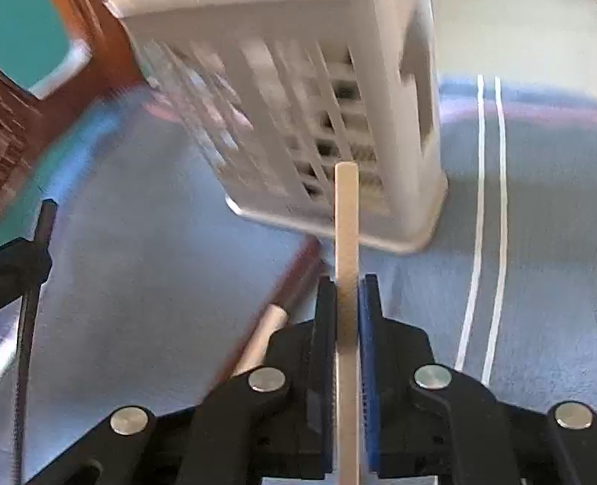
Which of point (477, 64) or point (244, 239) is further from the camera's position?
point (477, 64)

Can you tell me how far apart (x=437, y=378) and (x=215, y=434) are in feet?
0.138

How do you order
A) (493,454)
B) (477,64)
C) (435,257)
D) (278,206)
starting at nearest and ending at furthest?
(493,454)
(435,257)
(278,206)
(477,64)

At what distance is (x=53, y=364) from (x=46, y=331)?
27mm

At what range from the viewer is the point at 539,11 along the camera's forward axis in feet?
3.485

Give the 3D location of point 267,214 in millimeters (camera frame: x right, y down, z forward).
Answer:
(-20, -18, 287)

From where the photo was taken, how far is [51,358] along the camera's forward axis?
257 millimetres

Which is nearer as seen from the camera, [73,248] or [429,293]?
[429,293]

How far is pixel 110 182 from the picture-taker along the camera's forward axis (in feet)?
1.084

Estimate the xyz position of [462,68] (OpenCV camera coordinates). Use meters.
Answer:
(0.394, -0.416, 0.989)

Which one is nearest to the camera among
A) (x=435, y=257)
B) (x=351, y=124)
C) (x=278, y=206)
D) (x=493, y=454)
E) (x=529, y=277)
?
(x=493, y=454)

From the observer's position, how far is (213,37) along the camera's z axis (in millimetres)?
176

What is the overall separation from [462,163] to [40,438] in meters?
0.315

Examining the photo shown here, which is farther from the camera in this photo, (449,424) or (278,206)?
(278,206)

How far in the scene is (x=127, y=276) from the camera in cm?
28.5

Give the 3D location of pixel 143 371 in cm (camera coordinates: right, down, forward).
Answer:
(-8.8, 7.5, 24.2)

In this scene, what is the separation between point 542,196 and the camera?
232mm

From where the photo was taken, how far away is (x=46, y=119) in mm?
287

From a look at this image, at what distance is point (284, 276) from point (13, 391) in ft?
0.656

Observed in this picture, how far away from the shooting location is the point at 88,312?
0.896 feet

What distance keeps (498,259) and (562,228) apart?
41mm

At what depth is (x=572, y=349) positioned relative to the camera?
0.183 meters

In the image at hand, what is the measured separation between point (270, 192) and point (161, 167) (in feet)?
0.378
